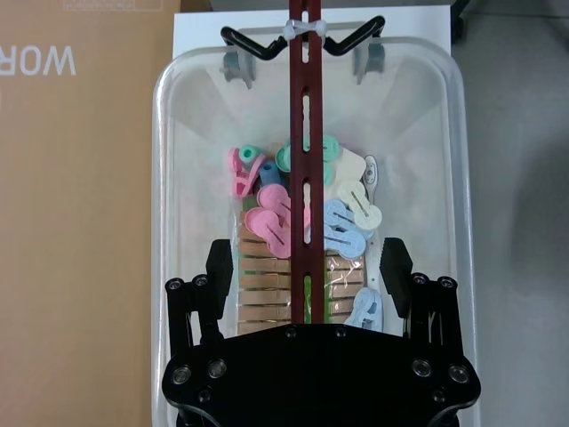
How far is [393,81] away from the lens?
25.2 centimetres

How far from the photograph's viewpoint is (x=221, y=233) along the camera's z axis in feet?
1.160

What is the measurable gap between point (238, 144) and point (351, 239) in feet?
0.480

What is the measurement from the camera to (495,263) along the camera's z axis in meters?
0.952

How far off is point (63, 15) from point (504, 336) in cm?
119.7

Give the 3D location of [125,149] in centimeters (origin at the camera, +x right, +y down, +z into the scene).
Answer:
(-19.2, -7.8, 42.3)

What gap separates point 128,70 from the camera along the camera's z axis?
0.427 metres

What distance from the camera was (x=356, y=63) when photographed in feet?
0.785

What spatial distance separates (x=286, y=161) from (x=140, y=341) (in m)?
0.276

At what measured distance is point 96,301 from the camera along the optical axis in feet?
1.370

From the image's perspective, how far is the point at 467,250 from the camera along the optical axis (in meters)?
0.213

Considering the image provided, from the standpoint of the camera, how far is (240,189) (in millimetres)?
361

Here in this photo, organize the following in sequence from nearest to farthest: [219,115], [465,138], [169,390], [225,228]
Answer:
[169,390] < [465,138] < [219,115] < [225,228]

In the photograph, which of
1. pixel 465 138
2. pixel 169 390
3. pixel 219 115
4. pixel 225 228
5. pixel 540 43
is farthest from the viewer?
pixel 540 43

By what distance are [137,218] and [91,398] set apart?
0.724ft

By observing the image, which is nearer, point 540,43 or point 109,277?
point 109,277

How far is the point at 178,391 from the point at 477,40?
3.631ft

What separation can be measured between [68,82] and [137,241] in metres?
0.217

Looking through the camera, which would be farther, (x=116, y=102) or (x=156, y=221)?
(x=116, y=102)

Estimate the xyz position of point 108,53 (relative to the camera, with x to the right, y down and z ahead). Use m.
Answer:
(-0.216, -0.199, 0.429)

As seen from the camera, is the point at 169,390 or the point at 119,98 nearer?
the point at 169,390

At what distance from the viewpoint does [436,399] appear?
100 mm

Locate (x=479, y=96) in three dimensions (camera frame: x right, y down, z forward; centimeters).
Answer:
(52.6, -31.4, 92.5)
